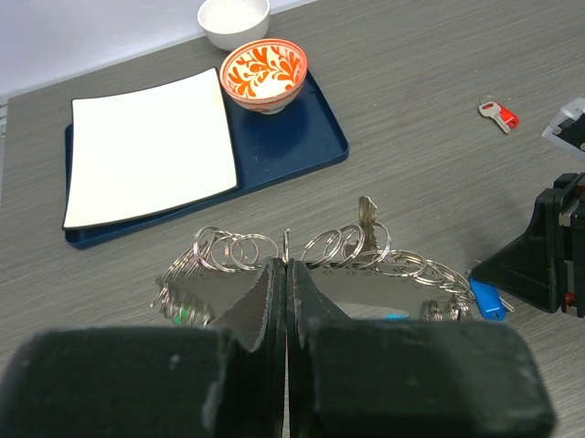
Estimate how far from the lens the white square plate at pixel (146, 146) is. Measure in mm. 464
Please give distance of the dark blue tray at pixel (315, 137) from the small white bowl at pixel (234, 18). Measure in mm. 265
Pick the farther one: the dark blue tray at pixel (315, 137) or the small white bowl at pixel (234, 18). small white bowl
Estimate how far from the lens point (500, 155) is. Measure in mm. 425
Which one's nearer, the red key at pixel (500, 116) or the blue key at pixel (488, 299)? blue key
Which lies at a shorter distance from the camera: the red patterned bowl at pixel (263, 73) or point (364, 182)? point (364, 182)
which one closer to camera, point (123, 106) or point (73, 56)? point (123, 106)
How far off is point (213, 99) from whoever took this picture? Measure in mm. 487
